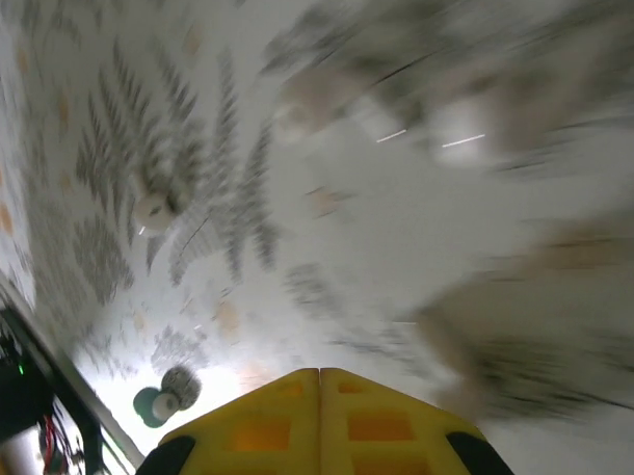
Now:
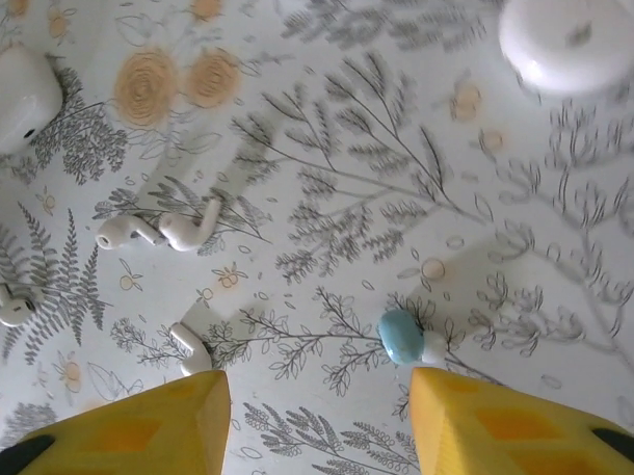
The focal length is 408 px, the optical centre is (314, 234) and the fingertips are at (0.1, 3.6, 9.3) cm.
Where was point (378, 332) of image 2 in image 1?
out of view
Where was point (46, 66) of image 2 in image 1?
out of view
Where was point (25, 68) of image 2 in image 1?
out of view
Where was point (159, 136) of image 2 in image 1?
out of view
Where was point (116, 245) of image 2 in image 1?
[307, 131]
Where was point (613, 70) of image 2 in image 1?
out of view
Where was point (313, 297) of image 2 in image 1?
out of view
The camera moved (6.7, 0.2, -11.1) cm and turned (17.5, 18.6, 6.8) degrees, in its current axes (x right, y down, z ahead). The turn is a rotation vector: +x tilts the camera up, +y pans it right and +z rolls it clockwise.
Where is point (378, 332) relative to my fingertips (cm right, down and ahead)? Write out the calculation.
In image 1: out of view, so can't triangulate
Estimated depth ~ 17.2 cm
Right of the camera = (x - centre x) * depth / focal length = (378 - 314) * 17.2 / 408 = 2.7 cm
Down from the camera = (y - centre y) * depth / focal length = (332 - 234) * 17.2 / 408 = 4.1 cm
Offset = (right, down, depth) - fingertips = (2.7, 4.1, 17.2) - (0.1, 3.6, 9.3) = (2.6, 0.5, 7.9) cm
Between the fingers? no
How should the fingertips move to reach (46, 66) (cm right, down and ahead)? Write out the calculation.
In image 1: out of view, so can't triangulate
Estimated depth ~ 22.6 cm
Right of the camera ~ -15.1 cm
Down from the camera ~ -9.5 cm
Offset = (right, down, depth) - fingertips = (-15.1, -9.5, 22.6) - (0.1, 3.6, 9.3) = (-15.2, -13.1, 13.3) cm
Between the fingers? no
